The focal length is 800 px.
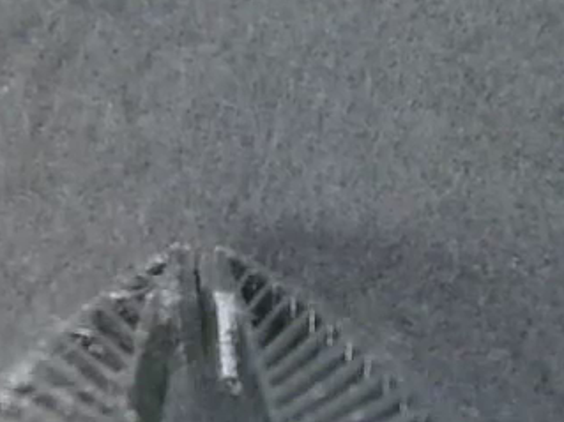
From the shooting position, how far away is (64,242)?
13.1cm

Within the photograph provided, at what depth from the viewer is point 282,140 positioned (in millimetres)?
133

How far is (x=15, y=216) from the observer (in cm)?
13.0

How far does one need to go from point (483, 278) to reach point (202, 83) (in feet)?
0.188

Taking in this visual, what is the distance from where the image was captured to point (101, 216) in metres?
0.131

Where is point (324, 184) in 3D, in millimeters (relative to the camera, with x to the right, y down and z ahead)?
(7, -4, 134)

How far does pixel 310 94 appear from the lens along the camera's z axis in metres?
0.133

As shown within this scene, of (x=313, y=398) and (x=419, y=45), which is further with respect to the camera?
(x=419, y=45)

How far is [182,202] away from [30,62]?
0.034 metres

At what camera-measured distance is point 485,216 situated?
0.136 metres

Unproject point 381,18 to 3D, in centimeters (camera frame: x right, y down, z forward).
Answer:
(1.7, -3.2, 13.3)

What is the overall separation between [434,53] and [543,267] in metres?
0.040

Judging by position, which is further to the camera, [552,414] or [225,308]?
[552,414]

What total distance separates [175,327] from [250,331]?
1.4 centimetres

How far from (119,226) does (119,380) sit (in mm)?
39

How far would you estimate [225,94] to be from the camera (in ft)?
0.433

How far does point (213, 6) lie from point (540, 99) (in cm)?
5.7

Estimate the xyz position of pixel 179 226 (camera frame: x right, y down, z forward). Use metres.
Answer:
(-0.017, 0.003, 0.132)

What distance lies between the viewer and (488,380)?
0.451 ft

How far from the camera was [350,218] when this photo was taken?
13.5 centimetres
